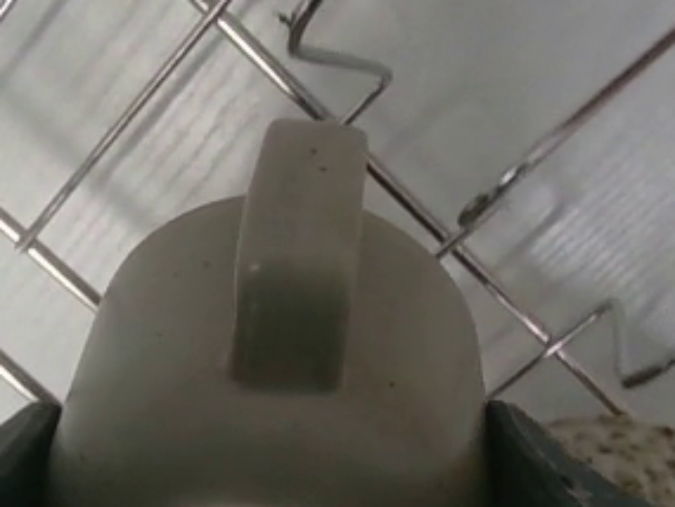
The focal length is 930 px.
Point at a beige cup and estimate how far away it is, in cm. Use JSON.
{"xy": [268, 477], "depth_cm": 10.5}
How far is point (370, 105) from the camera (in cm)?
19.4
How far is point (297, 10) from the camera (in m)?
0.188
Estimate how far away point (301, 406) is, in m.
0.108
